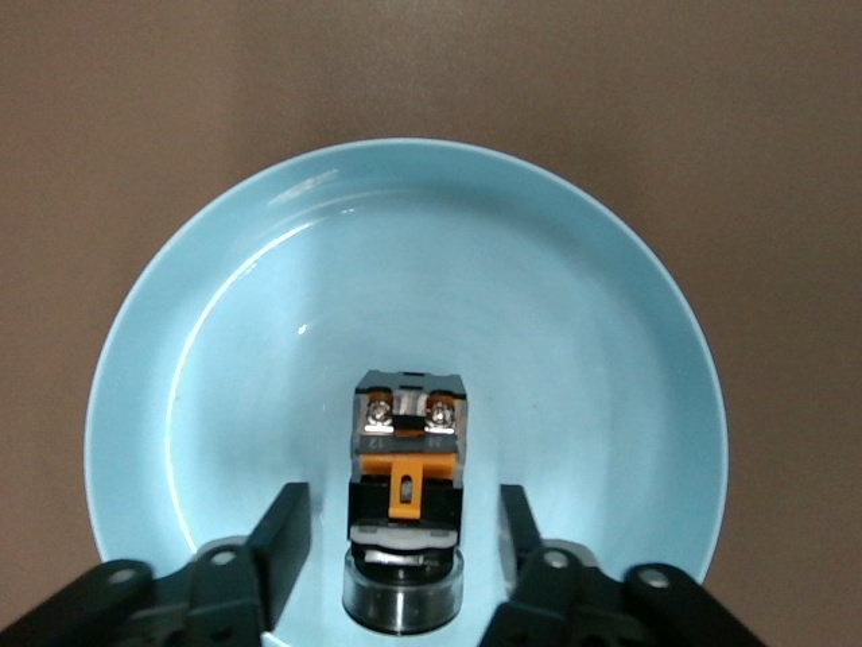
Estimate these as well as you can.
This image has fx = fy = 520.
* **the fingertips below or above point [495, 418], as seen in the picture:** below
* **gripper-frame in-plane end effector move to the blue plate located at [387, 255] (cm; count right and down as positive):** [0, -8]
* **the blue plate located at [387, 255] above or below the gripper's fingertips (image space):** above
